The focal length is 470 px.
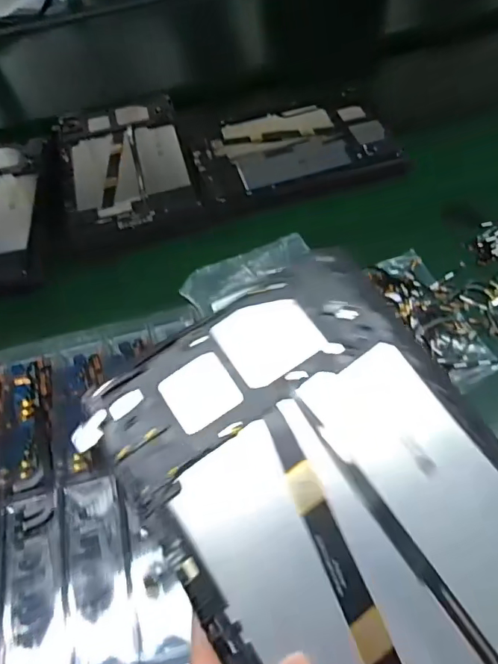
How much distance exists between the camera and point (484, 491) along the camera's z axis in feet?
0.687

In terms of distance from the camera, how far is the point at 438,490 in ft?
0.691

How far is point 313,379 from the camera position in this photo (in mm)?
234

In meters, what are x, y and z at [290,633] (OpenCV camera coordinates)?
(0.018, 0.125, 0.199)

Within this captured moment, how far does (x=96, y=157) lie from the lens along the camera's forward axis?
1.916ft

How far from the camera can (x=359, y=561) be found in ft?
0.671

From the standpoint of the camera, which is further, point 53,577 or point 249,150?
point 249,150

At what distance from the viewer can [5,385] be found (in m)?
0.415

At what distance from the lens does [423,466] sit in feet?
0.705

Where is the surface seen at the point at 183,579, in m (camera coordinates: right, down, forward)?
(-0.028, 0.105, 0.206)

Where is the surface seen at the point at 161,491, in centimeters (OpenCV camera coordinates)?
(-3.9, 7.2, 21.9)

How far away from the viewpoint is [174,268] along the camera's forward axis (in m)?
0.505

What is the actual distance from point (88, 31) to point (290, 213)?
2.687 feet

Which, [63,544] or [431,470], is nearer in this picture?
[431,470]

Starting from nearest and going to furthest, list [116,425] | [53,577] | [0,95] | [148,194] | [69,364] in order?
[116,425] → [53,577] → [69,364] → [148,194] → [0,95]

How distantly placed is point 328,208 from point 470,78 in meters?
1.184

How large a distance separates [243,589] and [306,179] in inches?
17.04

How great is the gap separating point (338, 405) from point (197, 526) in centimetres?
8.5

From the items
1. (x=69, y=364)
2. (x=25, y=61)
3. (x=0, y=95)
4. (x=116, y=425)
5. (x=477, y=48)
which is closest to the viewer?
(x=116, y=425)

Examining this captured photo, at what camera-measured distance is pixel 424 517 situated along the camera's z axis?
205 millimetres

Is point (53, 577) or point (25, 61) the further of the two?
point (25, 61)

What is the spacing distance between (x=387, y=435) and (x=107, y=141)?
1.758 ft

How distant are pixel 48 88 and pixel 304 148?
78.7cm
